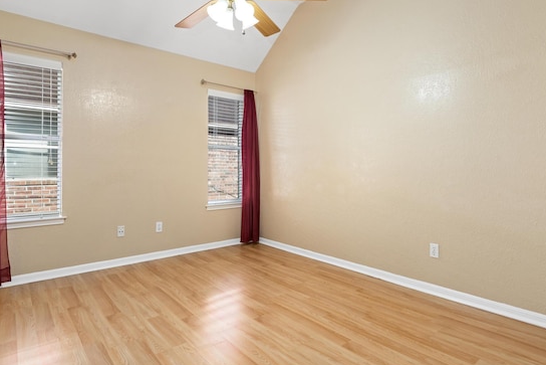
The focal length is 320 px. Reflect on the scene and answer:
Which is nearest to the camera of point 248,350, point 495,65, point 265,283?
point 248,350

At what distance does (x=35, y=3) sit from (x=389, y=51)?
3.46m

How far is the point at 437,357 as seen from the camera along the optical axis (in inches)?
74.7

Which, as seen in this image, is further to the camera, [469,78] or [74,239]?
[74,239]

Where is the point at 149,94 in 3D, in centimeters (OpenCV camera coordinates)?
(-151, -108, 396)

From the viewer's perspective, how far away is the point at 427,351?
196cm

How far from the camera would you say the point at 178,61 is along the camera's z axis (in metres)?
4.16

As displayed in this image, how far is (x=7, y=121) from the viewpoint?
10.5 ft

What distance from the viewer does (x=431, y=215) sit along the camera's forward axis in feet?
9.47

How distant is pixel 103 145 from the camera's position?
3.67 m

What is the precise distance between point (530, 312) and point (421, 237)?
0.96m

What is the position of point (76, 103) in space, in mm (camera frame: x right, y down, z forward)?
(-2082, -844, 3477)

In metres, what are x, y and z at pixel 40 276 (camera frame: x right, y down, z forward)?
(-2.34, 0.95, 3.32)

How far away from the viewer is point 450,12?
2.71m

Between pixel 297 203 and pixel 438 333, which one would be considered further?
pixel 297 203

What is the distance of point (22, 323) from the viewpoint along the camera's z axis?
2.42 m

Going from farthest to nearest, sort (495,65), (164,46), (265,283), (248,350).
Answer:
(164,46)
(265,283)
(495,65)
(248,350)

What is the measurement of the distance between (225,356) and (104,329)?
970 mm

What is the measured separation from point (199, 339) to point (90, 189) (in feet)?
7.56

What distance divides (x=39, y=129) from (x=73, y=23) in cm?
115

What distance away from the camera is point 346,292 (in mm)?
2941

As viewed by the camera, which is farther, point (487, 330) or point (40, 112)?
point (40, 112)

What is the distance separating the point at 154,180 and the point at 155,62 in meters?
1.45
